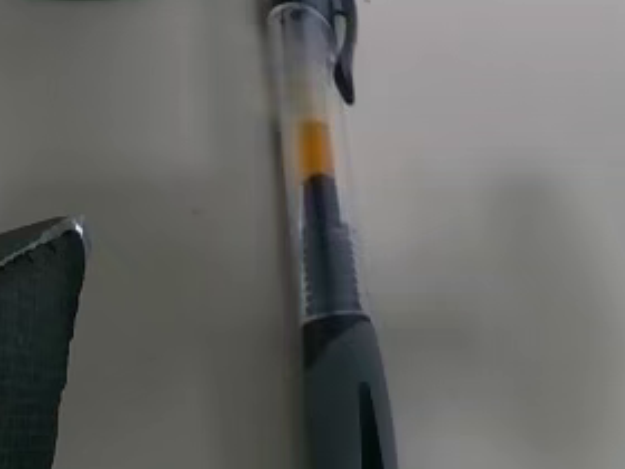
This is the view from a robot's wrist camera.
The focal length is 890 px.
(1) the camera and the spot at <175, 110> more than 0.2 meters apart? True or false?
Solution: False
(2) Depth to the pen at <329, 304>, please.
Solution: 0.12 meters
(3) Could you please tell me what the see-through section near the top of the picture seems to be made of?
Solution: It seems to be made of clear plastic.
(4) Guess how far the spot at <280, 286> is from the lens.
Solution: 0.13 meters
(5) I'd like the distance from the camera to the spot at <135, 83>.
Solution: 0.14 meters
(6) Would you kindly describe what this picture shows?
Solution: A pen with a clear upper barrel and a dark grip lies on a plain greyish surface, with part of a dark, textured object at the left edge.
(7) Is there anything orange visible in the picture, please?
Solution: Yes, there is.
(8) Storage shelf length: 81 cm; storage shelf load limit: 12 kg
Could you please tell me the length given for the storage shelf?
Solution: 81 cm
